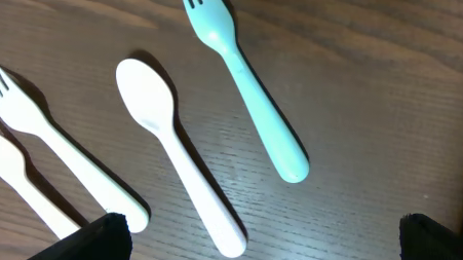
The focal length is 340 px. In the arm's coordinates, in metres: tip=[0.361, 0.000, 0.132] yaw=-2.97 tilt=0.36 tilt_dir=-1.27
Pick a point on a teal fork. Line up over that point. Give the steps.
Teal fork: at (246, 98)
Going straight down, the gripper lands at: (268, 143)
Offset right in the picture ~ -0.015 m
Offset up in the picture ~ 0.031 m
Picture right, in the arm's axes = (cos(yaw), sin(yaw)) = (cos(-2.97), sin(-2.97)) = (-0.985, -0.171)
Picture up, in the arm's axes = (-sin(yaw), cos(yaw)) = (0.171, -0.985)
Move = offset right * picture right + offset up * picture up = -0.015 * (-0.985, -0.171) + 0.031 * (0.171, -0.985) = (0.020, -0.028) m
New position = tip + move = (0.361, 0.000) + (0.020, -0.028) = (0.381, -0.028) m
Distance to move = sqrt(0.020**2 + (-0.028)**2) = 0.034 m
Lined up before moving (within 0.02 m)? 0.034 >= 0.02, so no
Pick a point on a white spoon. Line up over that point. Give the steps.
White spoon: at (178, 166)
Going straight down, the gripper lands at: (268, 143)
Offset right in the picture ~ -0.063 m
Offset up in the picture ~ -0.019 m
Picture right, in the arm's axes = (cos(yaw), sin(yaw)) = (cos(-2.97), sin(-2.97)) = (-0.985, -0.171)
Picture up, in the arm's axes = (-sin(yaw), cos(yaw)) = (0.171, -0.985)
Move = offset right * picture right + offset up * picture up = -0.063 * (-0.985, -0.171) + (-0.019) * (0.171, -0.985) = (0.059, 0.029) m
New position = tip + move = (0.361, 0.000) + (0.059, 0.029) = (0.420, 0.029) m
Distance to move = sqrt(0.059**2 + 0.029**2) = 0.066 m
Lined up before moving (within 0.02 m)? 0.066 >= 0.02, so no
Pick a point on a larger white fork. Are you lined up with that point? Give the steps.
Larger white fork: at (62, 149)
Going straight down, the gripper lands at: (268, 143)
Offset right in the picture ~ -0.151 m
Offset up in the picture ~ -0.009 m
Picture right, in the arm's axes = (cos(yaw), sin(yaw)) = (cos(-2.97), sin(-2.97)) = (-0.985, -0.171)
Picture up, in the arm's axes = (-sin(yaw), cos(yaw)) = (0.171, -0.985)
Move = offset right * picture right + offset up * picture up = -0.151 * (-0.985, -0.171) + (-0.009) * (0.171, -0.985) = (0.147, 0.035) m
New position = tip + move = (0.361, 0.000) + (0.147, 0.035) = (0.508, 0.035) m
Distance to move = sqrt(0.147**2 + 0.035**2) = 0.151 m
Lined up (within 0.02 m)? 0.151 >= 0.02, so no
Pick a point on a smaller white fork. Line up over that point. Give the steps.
Smaller white fork: at (10, 175)
Going straight down, the gripper lands at: (268, 143)
Offset right in the picture ~ -0.192 m
Offset up in the picture ~ -0.030 m
Picture right, in the arm's axes = (cos(yaw), sin(yaw)) = (cos(-2.97), sin(-2.97)) = (-0.985, -0.171)
Picture up, in the arm's axes = (-sin(yaw), cos(yaw)) = (0.171, -0.985)
Move = offset right * picture right + offset up * picture up = -0.192 * (-0.985, -0.171) + (-0.030) * (0.171, -0.985) = (0.184, 0.062) m
New position = tip + move = (0.361, 0.000) + (0.184, 0.062) = (0.545, 0.062) m
Distance to move = sqrt(0.184**2 + 0.062**2) = 0.194 m
Lined up before moving (within 0.02 m)? 0.194 >= 0.02, so no
